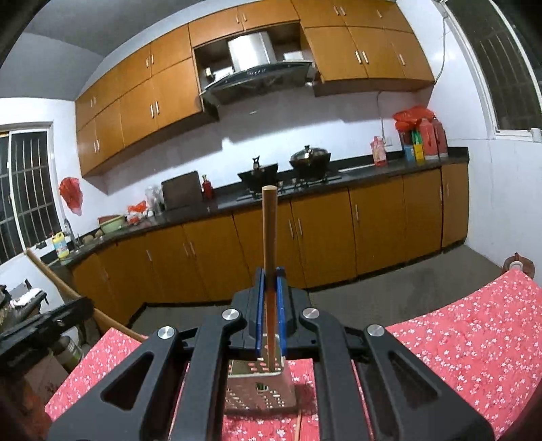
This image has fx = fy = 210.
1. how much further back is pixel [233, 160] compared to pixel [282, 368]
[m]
My estimate is 1.62 meters.
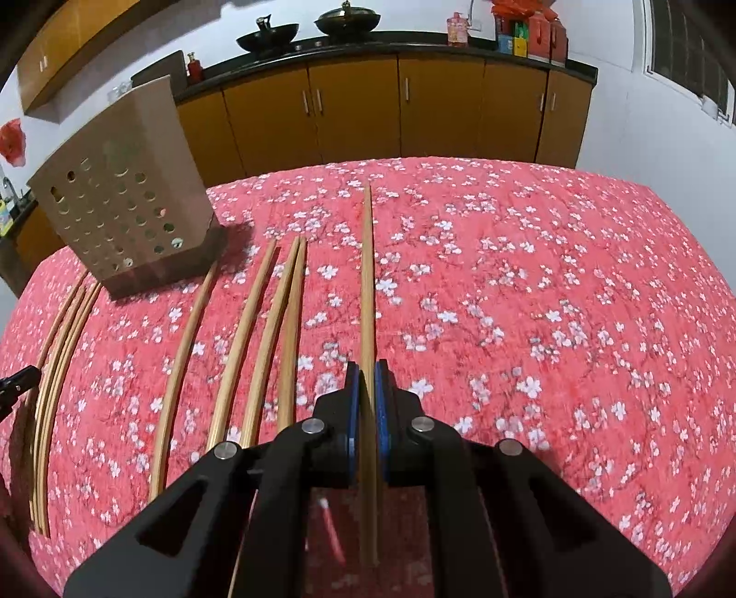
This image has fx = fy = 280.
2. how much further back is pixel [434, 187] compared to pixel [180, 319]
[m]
My estimate is 0.08 meters.
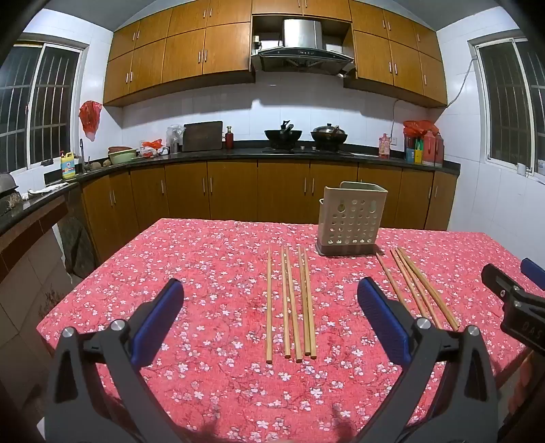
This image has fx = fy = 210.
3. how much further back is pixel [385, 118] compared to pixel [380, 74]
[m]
My estimate is 0.47 meters.
